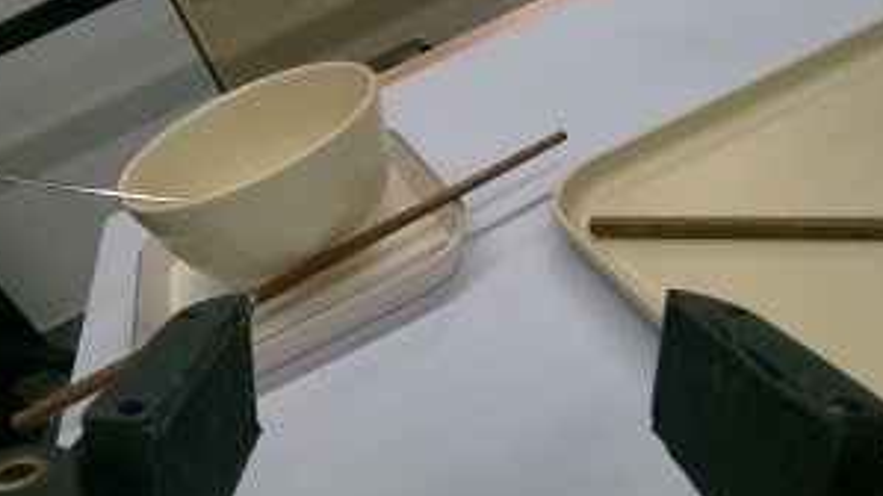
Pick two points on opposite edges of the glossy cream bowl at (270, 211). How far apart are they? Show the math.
Real size ≈ 10.2 cm
Edges: (158, 236), (382, 111)
Apparent size = √((382 - 158)² + (236 - 111)²) = 257 px
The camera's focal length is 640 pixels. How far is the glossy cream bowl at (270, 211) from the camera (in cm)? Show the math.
Distance = focal length × real size / apparent size = 640 × 10.2 / 257 = 25.4 cm
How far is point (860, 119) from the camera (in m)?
0.242
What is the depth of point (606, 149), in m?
0.268
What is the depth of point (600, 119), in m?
0.315
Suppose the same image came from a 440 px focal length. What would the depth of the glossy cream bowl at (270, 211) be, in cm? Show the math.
Distance = focal length × real size / apparent size = 440 × 10.2 / 257 = 17.5 cm
